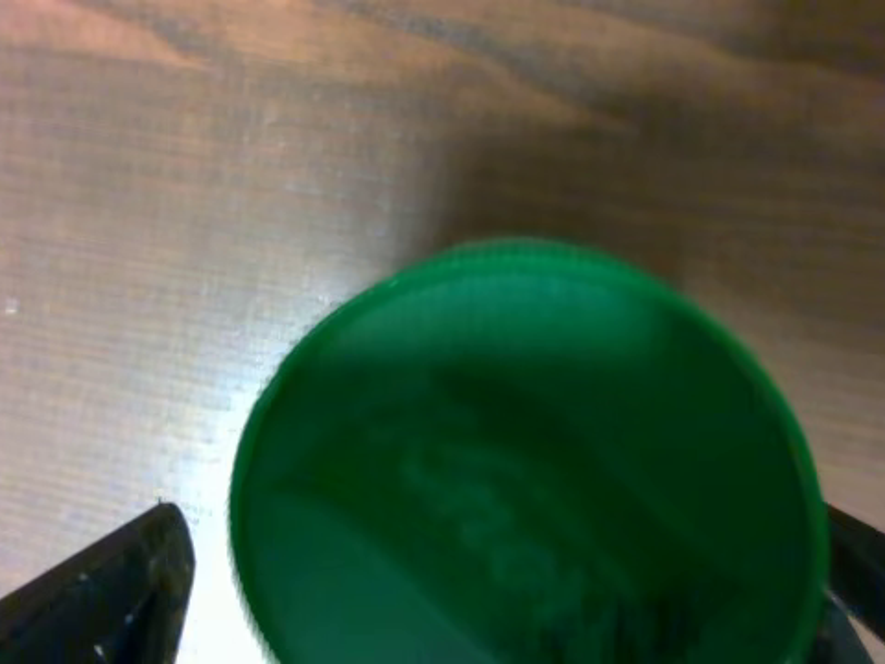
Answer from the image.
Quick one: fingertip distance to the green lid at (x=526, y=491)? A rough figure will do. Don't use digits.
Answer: three centimetres
